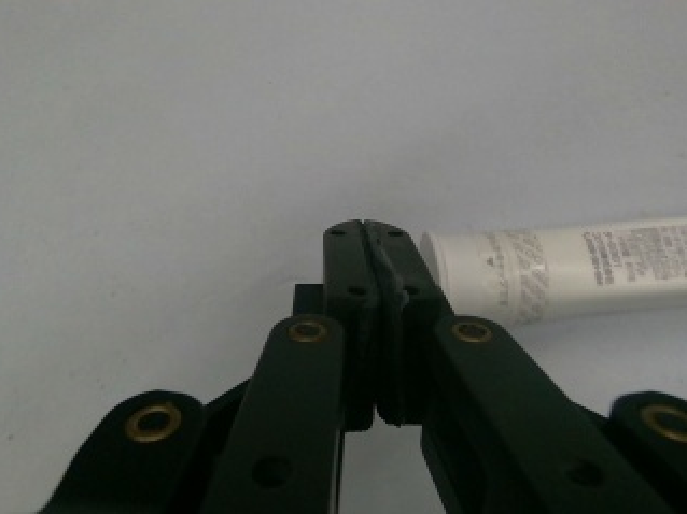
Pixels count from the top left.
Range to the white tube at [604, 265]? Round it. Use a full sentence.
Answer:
Judging by eye, the white tube at [604, 265] is 4 in from the camera.
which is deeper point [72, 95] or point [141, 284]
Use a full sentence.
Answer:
Ranking point [72, 95] and point [141, 284] by depth, the farther comes out as point [72, 95].
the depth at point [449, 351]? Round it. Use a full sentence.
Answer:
Along the camera's viewing axis, point [449, 351] is 3 in out.
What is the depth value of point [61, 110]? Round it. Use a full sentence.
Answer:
From where the picture was taken, point [61, 110] is about 7 in away.
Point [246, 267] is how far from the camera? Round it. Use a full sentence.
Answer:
Point [246, 267] sits 6 in from the camera.
